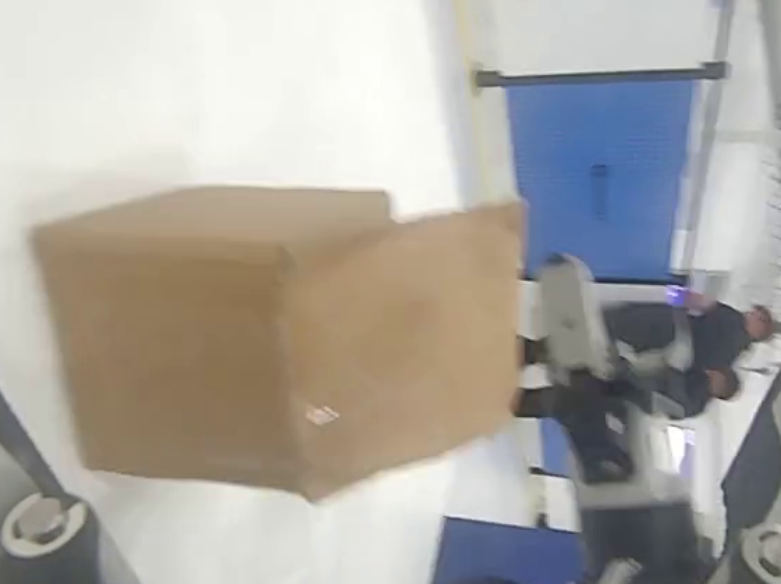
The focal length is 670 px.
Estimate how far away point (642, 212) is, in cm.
379.9
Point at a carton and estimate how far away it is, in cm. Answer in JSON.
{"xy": [269, 342], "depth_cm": 16.7}
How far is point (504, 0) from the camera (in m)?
3.062
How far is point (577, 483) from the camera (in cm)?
30.1
